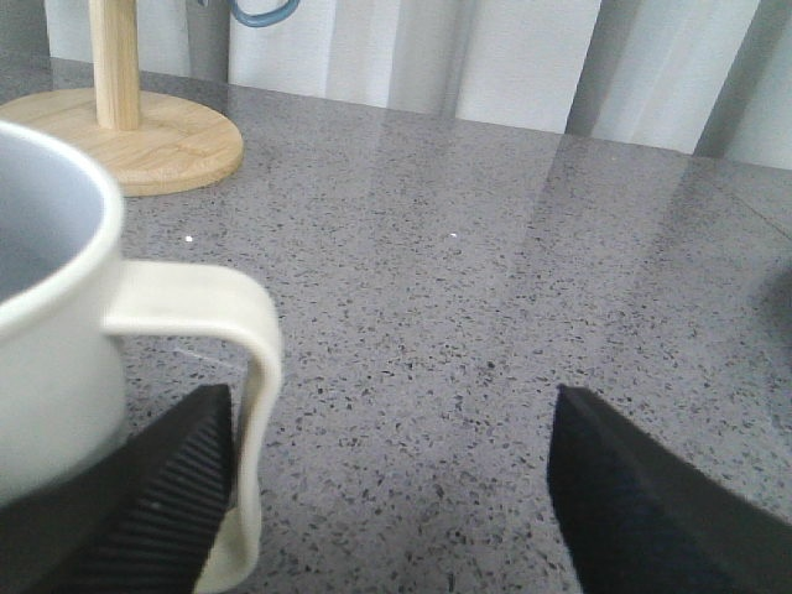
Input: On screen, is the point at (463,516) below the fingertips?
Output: yes
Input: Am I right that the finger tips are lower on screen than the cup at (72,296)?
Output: yes
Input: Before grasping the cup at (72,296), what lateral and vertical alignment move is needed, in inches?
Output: left 1.8 inches, up 1.6 inches
